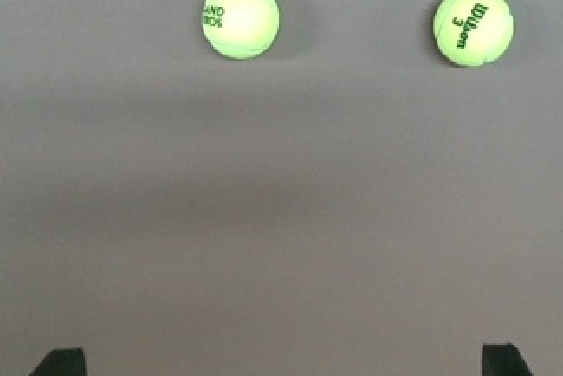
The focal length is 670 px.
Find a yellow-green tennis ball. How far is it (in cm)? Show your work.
Pixel: (239, 11)
Edges: (201, 19), (278, 19)
Size in pixels = 278 − 201 = 77 px
Actual size ≈ 6.5 cm
Depth = focal length × actual size / size in pixels = 670 × 6.5 / 77 = 56.6 cm
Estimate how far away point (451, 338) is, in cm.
67.4
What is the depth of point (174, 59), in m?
0.629
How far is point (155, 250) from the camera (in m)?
0.664
